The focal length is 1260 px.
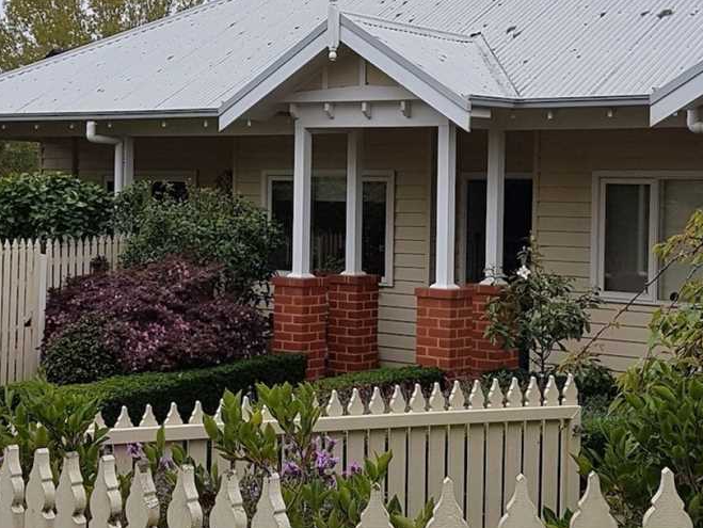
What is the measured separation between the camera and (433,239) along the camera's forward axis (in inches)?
622

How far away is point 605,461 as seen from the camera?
4962 millimetres

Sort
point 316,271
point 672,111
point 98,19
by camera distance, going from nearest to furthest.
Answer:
point 672,111 → point 316,271 → point 98,19

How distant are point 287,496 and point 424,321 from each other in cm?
892

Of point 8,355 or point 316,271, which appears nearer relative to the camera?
point 8,355

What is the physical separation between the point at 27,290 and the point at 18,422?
355 inches

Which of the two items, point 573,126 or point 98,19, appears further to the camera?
point 98,19

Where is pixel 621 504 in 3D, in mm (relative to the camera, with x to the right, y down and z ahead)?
(1077, 958, 5015)

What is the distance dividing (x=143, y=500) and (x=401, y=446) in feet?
9.54

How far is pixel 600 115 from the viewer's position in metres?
13.1

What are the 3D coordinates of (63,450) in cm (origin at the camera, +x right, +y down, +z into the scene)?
(-121, 78, 532)

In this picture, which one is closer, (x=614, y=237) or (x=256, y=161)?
(x=614, y=237)

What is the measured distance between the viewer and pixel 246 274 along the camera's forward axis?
14908mm

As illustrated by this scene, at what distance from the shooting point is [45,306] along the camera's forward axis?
14.3 m

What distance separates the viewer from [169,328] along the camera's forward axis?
43.7ft

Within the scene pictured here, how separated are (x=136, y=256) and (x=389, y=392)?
4.11m

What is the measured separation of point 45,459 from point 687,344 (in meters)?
2.88

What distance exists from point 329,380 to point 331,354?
77.9 inches

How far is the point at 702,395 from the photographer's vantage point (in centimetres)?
503

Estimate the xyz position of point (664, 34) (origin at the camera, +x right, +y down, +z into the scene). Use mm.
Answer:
(3522, -2584, 14051)

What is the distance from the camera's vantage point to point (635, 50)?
13.8 m

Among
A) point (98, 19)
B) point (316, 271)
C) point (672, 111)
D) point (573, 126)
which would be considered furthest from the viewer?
point (98, 19)

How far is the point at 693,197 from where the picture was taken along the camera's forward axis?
13.7 metres
